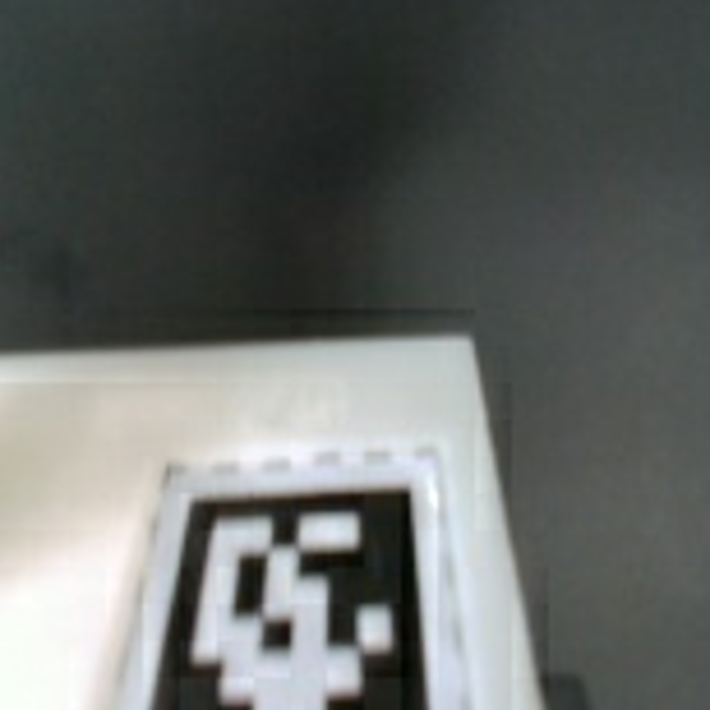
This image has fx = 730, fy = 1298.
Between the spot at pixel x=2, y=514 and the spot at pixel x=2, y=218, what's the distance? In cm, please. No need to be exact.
5cm
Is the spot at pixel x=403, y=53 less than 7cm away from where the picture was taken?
no
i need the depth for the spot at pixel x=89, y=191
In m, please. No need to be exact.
0.12m
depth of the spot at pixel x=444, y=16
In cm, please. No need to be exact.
11cm
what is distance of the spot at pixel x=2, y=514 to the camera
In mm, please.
80mm
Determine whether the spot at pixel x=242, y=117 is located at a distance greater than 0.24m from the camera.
no
